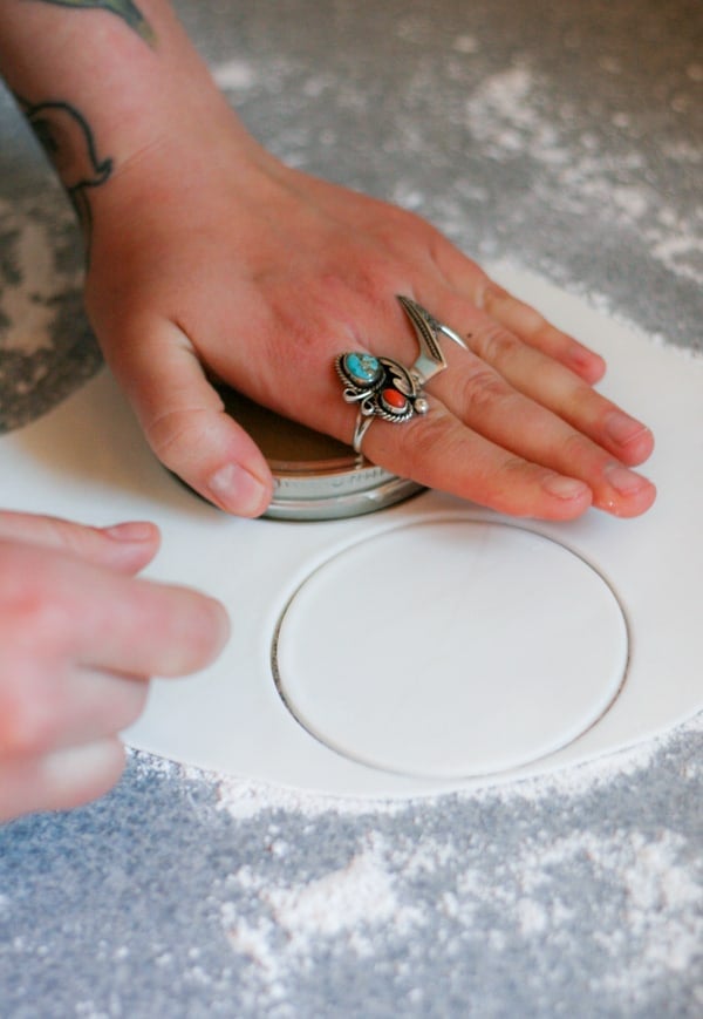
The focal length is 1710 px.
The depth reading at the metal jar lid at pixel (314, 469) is 468 mm.
